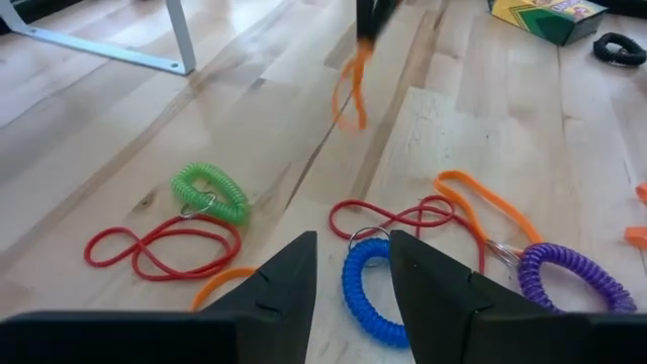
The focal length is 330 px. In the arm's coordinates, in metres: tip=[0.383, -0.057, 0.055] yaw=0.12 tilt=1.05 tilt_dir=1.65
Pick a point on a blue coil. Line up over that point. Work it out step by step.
Blue coil: pixel (369, 288)
Going straight down, the gripper lands at: (338, 316)
Error right in the image ≈ 0.017 m
Error up in the image ≈ 0.014 m
Image right, in the arm's axes = (cos(yaw), sin(yaw)) = (cos(0.12), sin(0.12)) = (0.993, 0.120)
Image up, in the arm's axes = (-sin(yaw), cos(yaw)) = (-0.120, 0.993)
Move = error right · image right + error up · image up = 0.017 · (0.993, 0.120) + 0.014 · (-0.120, 0.993) = (0.015, 0.016) m
Target = tip + move = (0.383, -0.057) + (0.015, 0.016) = (0.398, -0.041) m
Length of the move = √(0.015² + 0.016²) = 0.022 m
Lined up already (within 0.02 m)? 0.022 ≥ 0.02, so no
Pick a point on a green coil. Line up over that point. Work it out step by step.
Green coil: pixel (210, 192)
Going straight down, the gripper lands at: (338, 316)
Error right in the image ≈ -0.080 m
Error up in the image ≈ 0.076 m
Image right, in the arm's axes = (cos(yaw), sin(yaw)) = (cos(0.12), sin(0.12)) = (0.993, 0.120)
Image up, in the arm's axes = (-sin(yaw), cos(yaw)) = (-0.120, 0.993)
Move = error right · image right + error up · image up = -0.080 · (0.993, 0.120) + 0.076 · (-0.120, 0.993) = (-0.089, 0.066) m
Target = tip + move = (0.383, -0.057) + (-0.089, 0.066) = (0.294, 0.009) m
Length of the move = √((-0.089)² + 0.066²) = 0.111 m
Lined up already (within 0.02 m)? 0.111 ≥ 0.02, so no
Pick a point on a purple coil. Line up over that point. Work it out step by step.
Purple coil: pixel (571, 278)
Going straight down, the gripper lands at: (338, 316)
Error right in the image ≈ 0.130 m
Error up in the image ≈ 0.021 m
Image right, in the arm's axes = (cos(yaw), sin(yaw)) = (cos(0.12), sin(0.12)) = (0.993, 0.120)
Image up, in the arm's axes = (-sin(yaw), cos(yaw)) = (-0.120, 0.993)
Move = error right · image right + error up · image up = 0.130 · (0.993, 0.120) + 0.021 · (-0.120, 0.993) = (0.127, 0.036) m
Target = tip + move = (0.383, -0.057) + (0.127, 0.036) = (0.510, -0.021) m
Length of the move = √(0.127² + 0.036²) = 0.132 m
Lined up already (within 0.02 m)? 0.132 ≥ 0.02, so no
